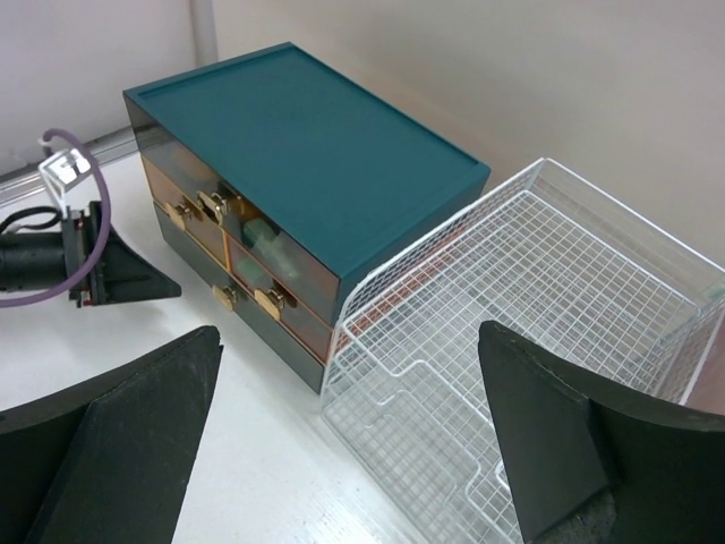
The distance from the camera to point column 206, row 350 is 13.6 cm.
The distance from the camera to point column 521, row 461 is 11.0 cm.
The distance from the camera to point column 289, row 342 is 50.9 cm.
The distance from the camera to point column 540, row 117 is 49.7 cm.
The distance from the camera to point column 529, row 486 is 10.5 cm.
The distance from the camera to point column 483, row 311 is 63.0 cm.
The distance from the camera to point column 442, row 243 is 42.3 cm.
